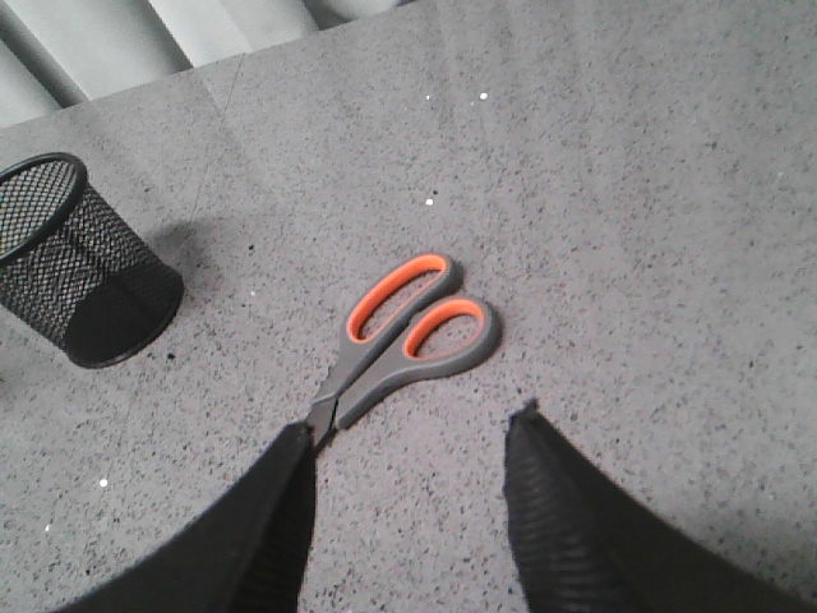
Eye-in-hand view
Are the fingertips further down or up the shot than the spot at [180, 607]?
Up.
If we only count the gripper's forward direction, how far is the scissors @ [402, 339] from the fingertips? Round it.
Roughly 0.18 m.
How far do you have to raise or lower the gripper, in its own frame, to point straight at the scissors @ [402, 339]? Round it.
Down: 0.06 m.
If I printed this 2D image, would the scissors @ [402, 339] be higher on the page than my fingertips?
Yes.
